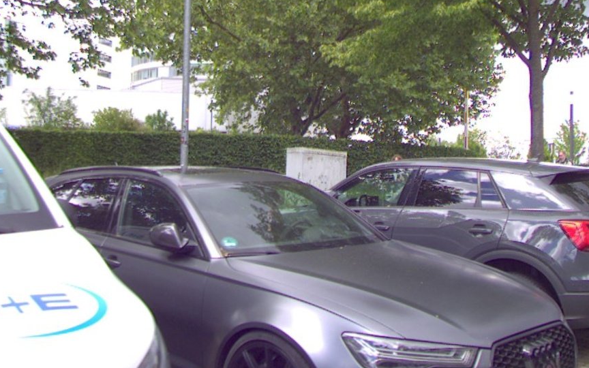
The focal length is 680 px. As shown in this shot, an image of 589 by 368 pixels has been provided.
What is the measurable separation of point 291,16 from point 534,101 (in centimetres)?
1203

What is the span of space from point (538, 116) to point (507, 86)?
26.9 m

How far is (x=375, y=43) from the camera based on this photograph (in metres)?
9.20

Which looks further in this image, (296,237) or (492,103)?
(492,103)

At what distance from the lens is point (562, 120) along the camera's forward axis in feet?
209

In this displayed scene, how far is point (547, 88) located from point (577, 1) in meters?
1.62

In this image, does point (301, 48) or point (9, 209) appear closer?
point (9, 209)

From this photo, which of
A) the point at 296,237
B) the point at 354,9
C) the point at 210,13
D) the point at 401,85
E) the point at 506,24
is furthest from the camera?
the point at 210,13

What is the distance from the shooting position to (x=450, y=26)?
31.5 feet

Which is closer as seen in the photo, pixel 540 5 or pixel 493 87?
pixel 540 5

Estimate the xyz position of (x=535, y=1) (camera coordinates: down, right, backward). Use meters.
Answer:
(-2.27, 3.09, -8.91)

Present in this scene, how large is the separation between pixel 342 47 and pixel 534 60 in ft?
8.07

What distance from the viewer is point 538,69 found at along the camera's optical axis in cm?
888

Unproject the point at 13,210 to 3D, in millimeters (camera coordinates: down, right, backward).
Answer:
(93, -1025, -2404)

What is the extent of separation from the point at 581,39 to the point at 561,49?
385 millimetres

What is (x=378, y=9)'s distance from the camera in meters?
8.24

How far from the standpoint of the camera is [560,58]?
33.4ft

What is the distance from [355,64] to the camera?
9755mm

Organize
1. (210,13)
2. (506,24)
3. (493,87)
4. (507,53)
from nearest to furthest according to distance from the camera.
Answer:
(506,24)
(507,53)
(210,13)
(493,87)

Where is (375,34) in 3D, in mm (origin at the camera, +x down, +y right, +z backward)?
(-1822, 1010, -8570)

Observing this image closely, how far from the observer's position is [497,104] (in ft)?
115

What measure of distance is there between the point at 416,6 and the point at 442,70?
13078mm

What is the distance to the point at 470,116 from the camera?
112ft
